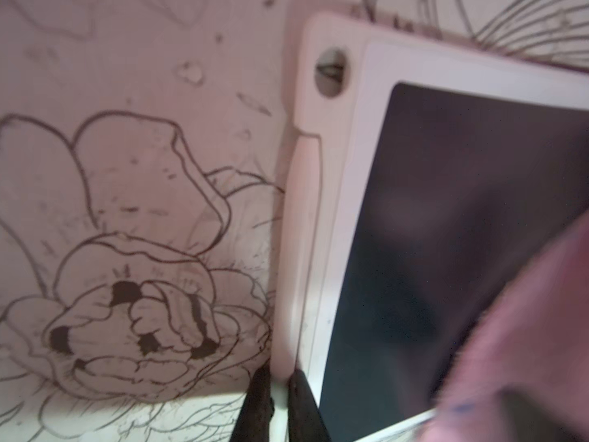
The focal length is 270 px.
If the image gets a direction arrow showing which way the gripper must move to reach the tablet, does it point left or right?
right
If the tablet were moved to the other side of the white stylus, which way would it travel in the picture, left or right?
left
